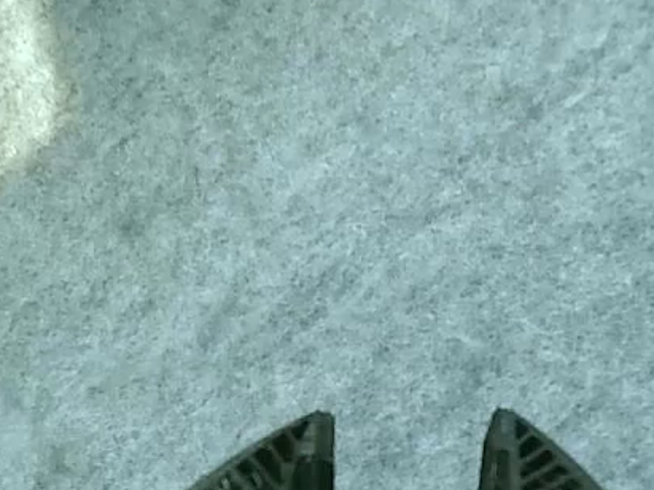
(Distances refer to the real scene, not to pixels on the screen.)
the point at (x=533, y=186) / the point at (x=465, y=218) distance - 1.9 centimetres
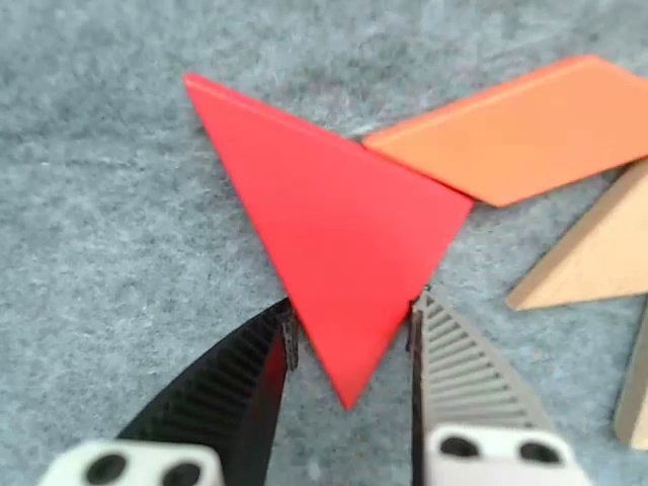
the point at (x=300, y=149) / the point at (x=483, y=317) distance - 6.7 centimetres
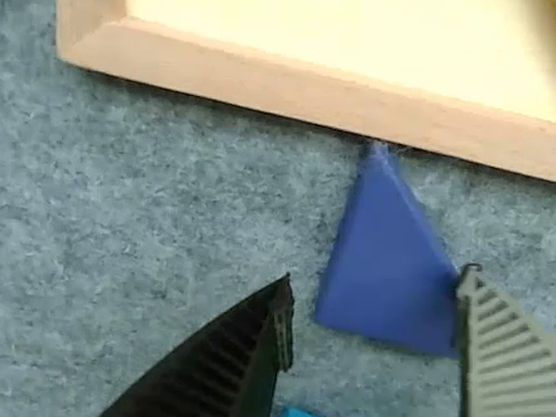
the point at (x=373, y=33) / the point at (x=139, y=82) distance - 4.9 centimetres
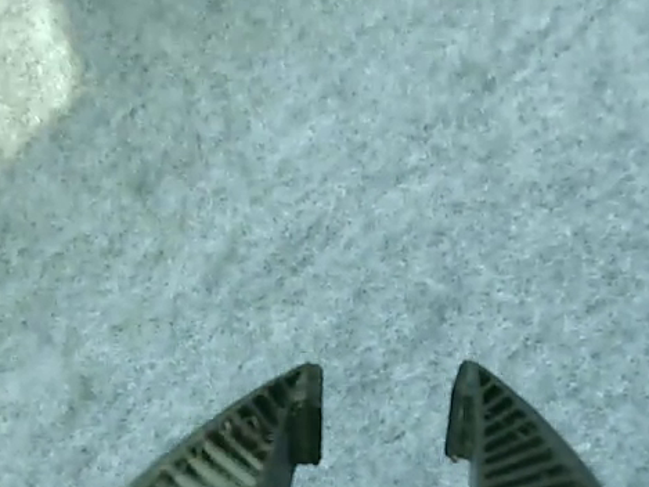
the point at (x=360, y=38) / the point at (x=195, y=107) distance - 6.2 centimetres
